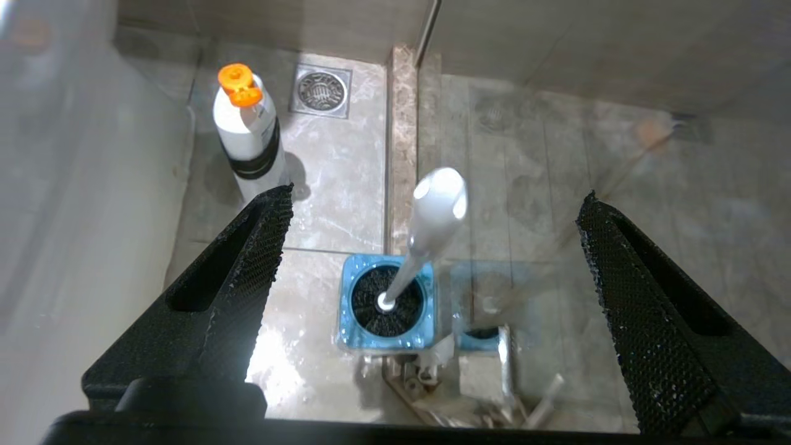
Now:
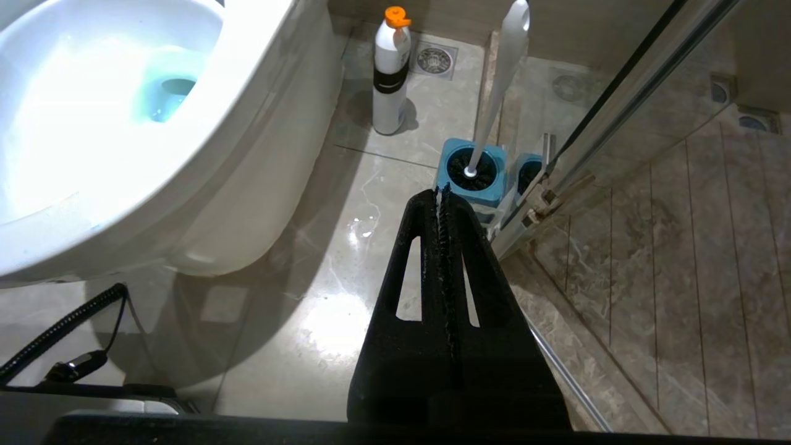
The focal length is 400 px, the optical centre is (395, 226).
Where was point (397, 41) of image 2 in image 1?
[248, 120]
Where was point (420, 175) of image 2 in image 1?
[321, 267]
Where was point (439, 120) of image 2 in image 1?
[337, 180]
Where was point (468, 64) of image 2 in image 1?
[367, 92]
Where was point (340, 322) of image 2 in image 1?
out of view
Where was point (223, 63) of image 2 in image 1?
out of view
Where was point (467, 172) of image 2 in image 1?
[382, 303]
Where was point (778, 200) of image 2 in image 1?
[720, 226]
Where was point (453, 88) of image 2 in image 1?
[352, 129]
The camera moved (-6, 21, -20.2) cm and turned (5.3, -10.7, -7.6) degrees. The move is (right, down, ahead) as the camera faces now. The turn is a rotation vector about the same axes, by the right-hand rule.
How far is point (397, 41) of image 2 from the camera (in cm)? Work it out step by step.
Same point in image 1: (248, 120)
Lens distortion: small
Corrected for the turn = (248, 120) rotated by (-5.3, 10.7, 7.6) degrees = (342, 150)
Parallax in y = 150 − 41 = 109 px
Pixels from centre = 150 − 226 = -76 px
Depth = (focal length × move down − pixels from centre × move ahead) ÷ parallax = (400 × 21 − (-76) × (-20.2)) ÷ 109 = (8400 − 1535.2) ÷ 109 = 6864.8 ÷ 109 = 63.0 cm
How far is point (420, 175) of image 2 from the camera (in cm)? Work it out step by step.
Same point in image 1: (321, 267)
Lens distortion: small
Corrected for the turn = (321, 267) rotated by (-5.3, 10.7, 7.6) degrees = (389, 299)
Parallax in y = 299 − 175 = 124 px
Pixels from centre = 299 − 226 = 73 px
Depth = (focal length × move down − pixels from centre × move ahead) ÷ parallax = (400 × 21 − 73 × (-20.2)) ÷ 124 = (8400 − (-1474.6)) ÷ 124 = 9874.6 ÷ 124 = 79.6 cm
